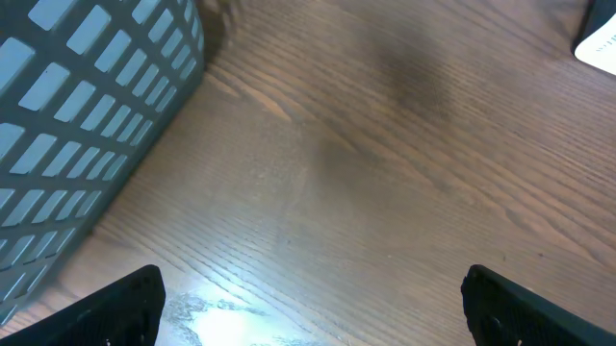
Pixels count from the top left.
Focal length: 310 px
How far must the end effector travel sideways and vertically to aim directly at the grey basket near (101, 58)? [m]

left by 0.119, then up by 0.054

